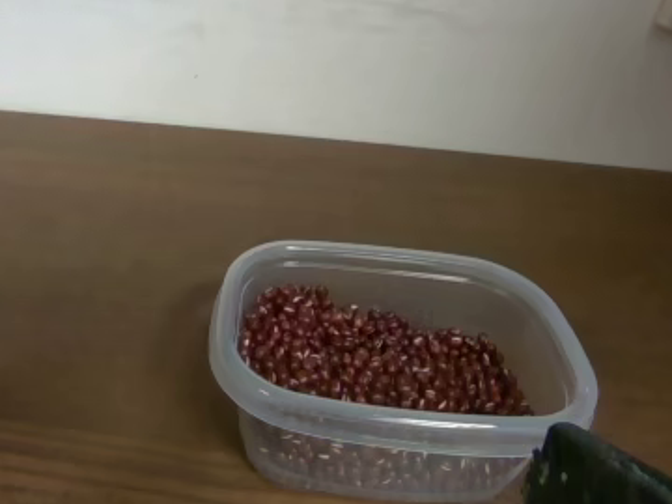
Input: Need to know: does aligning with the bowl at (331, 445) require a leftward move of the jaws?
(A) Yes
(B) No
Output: B
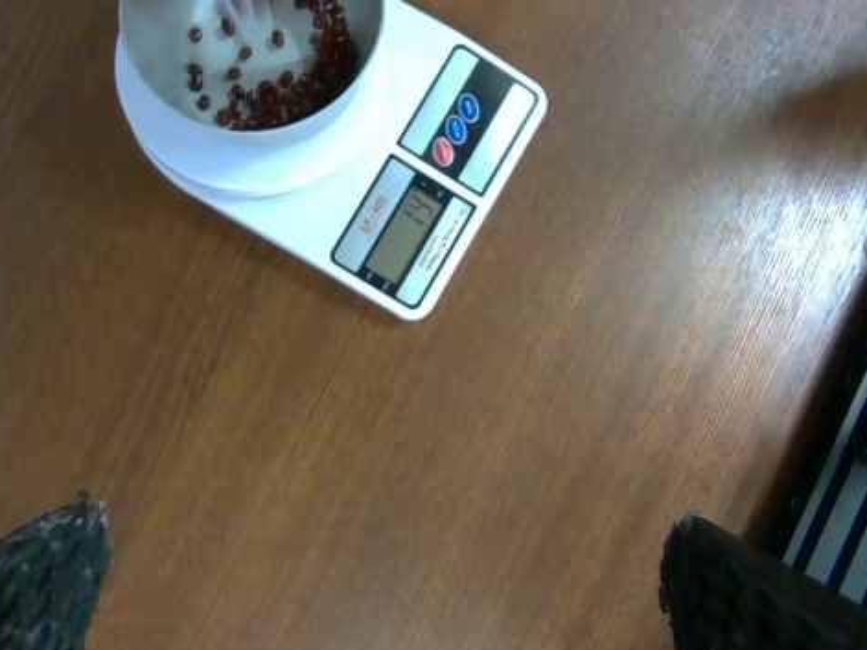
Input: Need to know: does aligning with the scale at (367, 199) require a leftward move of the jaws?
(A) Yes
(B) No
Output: A
